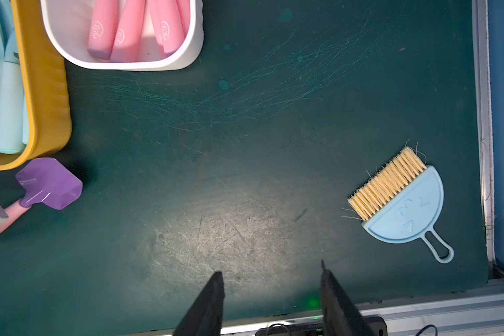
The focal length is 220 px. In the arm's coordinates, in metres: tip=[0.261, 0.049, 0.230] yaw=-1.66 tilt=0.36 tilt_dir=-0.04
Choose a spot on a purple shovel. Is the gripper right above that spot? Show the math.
Purple shovel: pixel (50, 184)
Going straight down, the gripper lands at: (271, 183)
Gap right in the picture ≈ -0.311 m
Gap up in the picture ≈ -0.003 m
Picture right, in the arm's axes = (cos(yaw), sin(yaw)) = (cos(-1.66), sin(-1.66)) = (-0.089, -0.996)
Picture up, in the arm's axes = (-sin(yaw), cos(yaw)) = (0.996, -0.089)
Move = gap right × picture right + gap up × picture up = -0.311 × (-0.089, -0.996) + (-0.003) × (0.996, -0.089) = (0.025, 0.310) m
New position = tip + move = (0.261, 0.049) + (0.025, 0.310) = (0.286, 0.359) m
Length of the move = √(0.025² + 0.310²) = 0.311 m
Lined up (within 0.02 m)? 0.311 ≥ 0.02, so no
